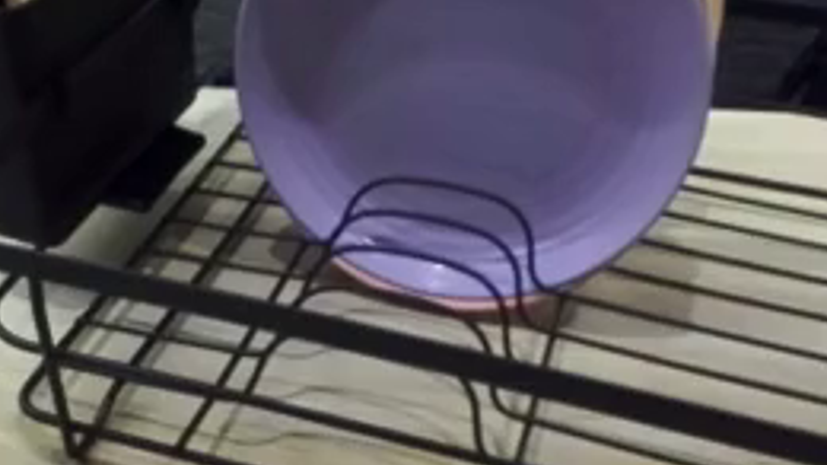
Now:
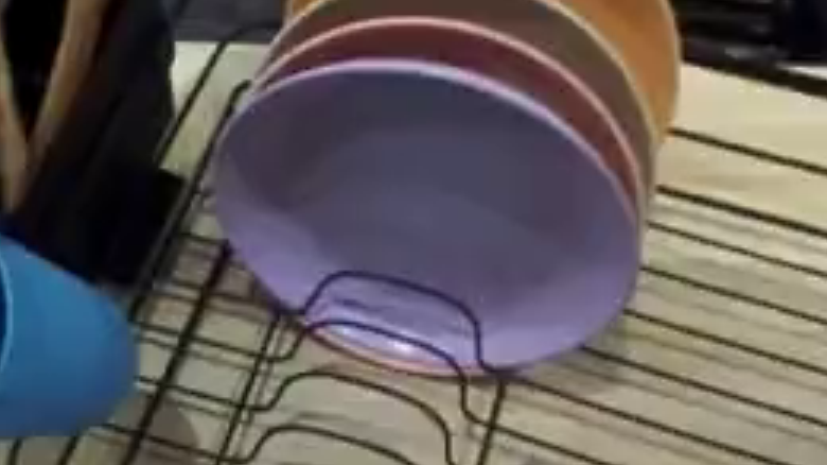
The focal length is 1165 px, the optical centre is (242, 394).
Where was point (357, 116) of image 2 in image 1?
out of view
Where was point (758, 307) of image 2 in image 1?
out of view
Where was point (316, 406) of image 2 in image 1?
hidden
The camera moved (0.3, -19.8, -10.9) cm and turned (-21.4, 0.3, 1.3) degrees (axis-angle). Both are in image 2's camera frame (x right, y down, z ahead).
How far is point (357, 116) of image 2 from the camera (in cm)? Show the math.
Match in image 1: out of view, so can't triangulate
Depth by eye ≈ 45.0 cm
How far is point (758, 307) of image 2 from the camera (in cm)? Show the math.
Match in image 1: out of view, so can't triangulate
Depth by eye ≈ 56.5 cm
